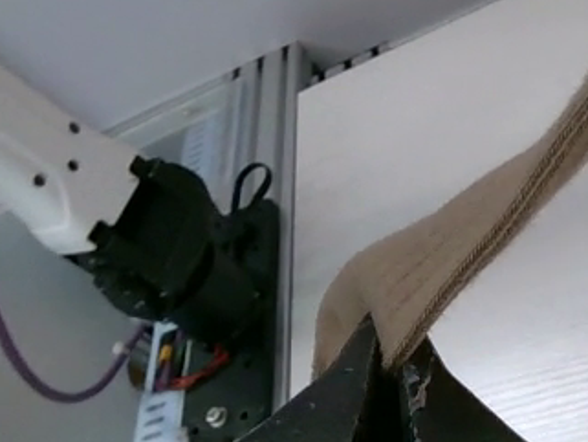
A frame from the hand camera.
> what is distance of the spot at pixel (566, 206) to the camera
Approx. 0.438 m.
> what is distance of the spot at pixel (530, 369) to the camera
Approx. 0.392 m.
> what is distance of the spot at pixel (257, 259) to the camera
Approx. 0.559 m.
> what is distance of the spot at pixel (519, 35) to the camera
Approx. 0.554 m.
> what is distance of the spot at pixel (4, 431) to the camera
Approx. 0.641 m.
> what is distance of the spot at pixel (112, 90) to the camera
Approx. 0.783 m.
